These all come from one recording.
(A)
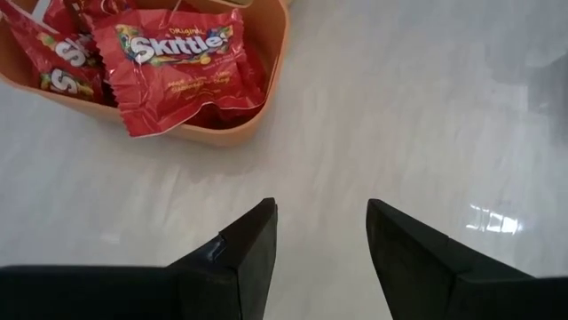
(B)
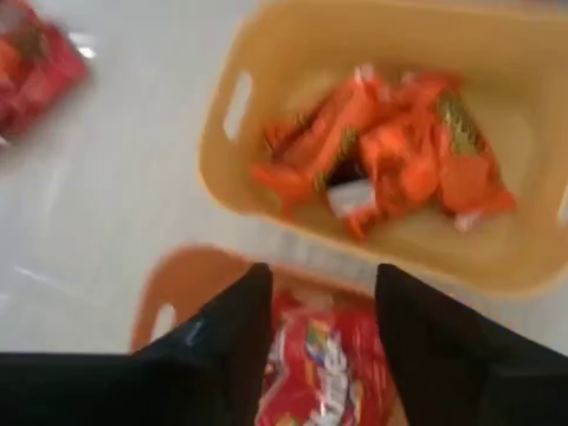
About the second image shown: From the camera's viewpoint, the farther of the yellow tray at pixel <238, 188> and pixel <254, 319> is the yellow tray at pixel <238, 188>.
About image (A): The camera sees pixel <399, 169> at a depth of 0.227 metres.
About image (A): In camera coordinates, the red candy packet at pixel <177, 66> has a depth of 0.152 metres.
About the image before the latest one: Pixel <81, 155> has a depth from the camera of 0.202 metres.
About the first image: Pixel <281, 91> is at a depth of 0.231 metres.
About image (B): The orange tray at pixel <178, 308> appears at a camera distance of 0.191 metres.
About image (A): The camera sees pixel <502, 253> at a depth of 0.221 metres.
